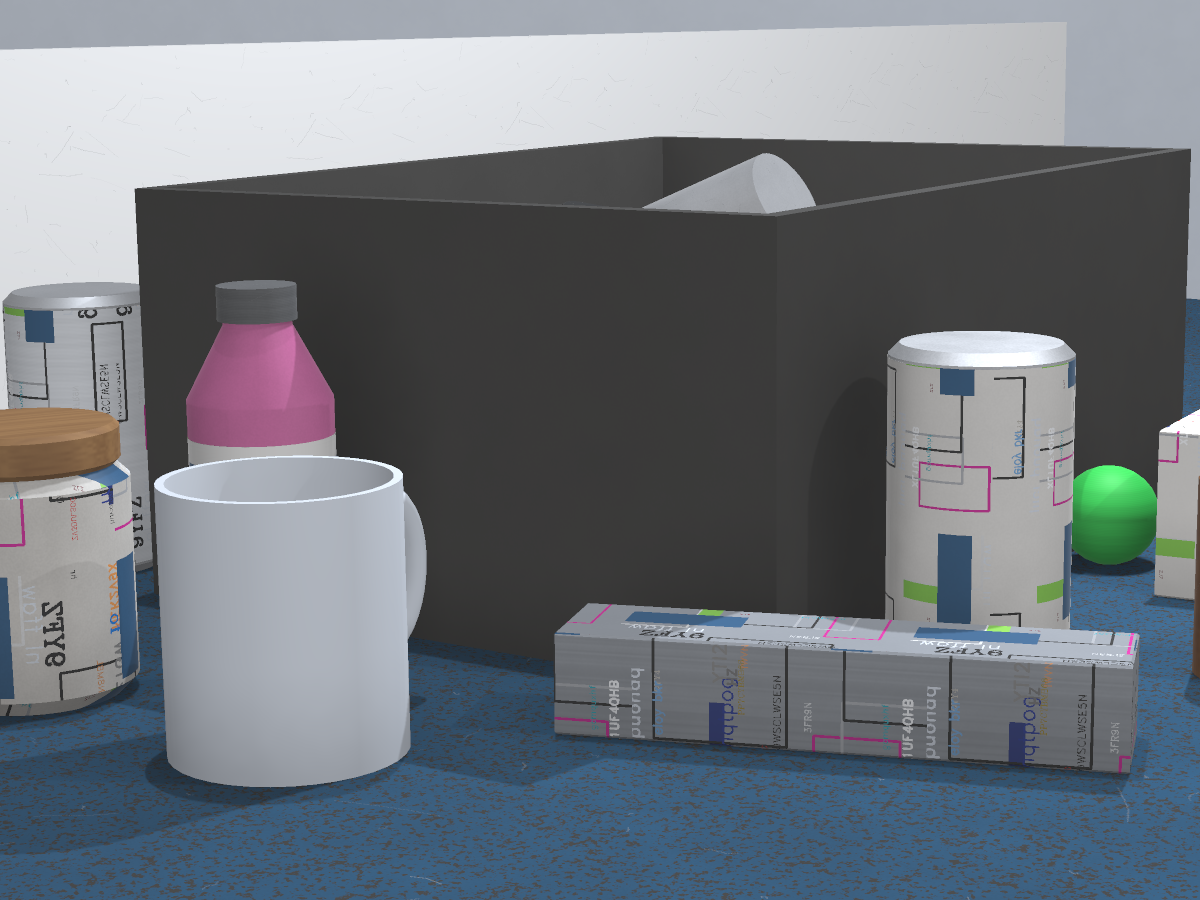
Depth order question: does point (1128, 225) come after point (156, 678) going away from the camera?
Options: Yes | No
Yes
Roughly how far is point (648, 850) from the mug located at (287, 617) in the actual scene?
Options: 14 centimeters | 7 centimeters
14 centimeters
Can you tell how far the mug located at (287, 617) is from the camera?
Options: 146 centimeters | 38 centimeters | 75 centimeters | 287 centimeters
75 centimeters
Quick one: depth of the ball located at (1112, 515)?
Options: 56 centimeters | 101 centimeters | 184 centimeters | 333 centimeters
101 centimeters
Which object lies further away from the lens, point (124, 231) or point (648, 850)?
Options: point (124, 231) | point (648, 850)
point (124, 231)
